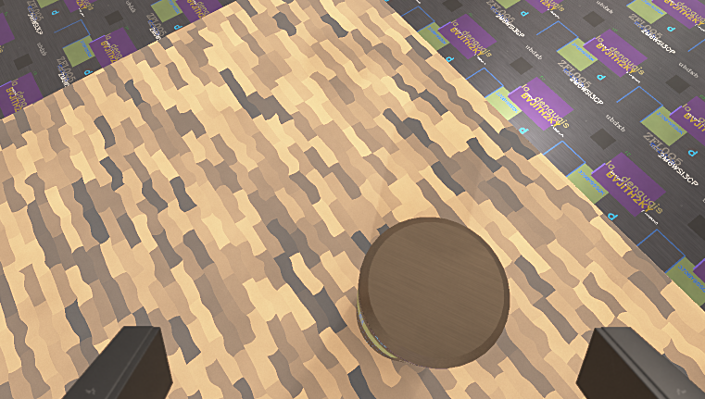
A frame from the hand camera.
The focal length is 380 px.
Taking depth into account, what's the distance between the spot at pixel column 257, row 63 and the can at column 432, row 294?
11.5 in
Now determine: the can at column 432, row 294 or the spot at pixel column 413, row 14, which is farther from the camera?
the spot at pixel column 413, row 14
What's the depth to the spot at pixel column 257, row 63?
14.3 in
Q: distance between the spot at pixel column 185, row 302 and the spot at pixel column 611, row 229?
13.1 in
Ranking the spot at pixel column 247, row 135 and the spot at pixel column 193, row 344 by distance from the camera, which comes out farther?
the spot at pixel column 247, row 135
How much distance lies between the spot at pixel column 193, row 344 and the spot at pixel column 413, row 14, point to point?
48.9 in
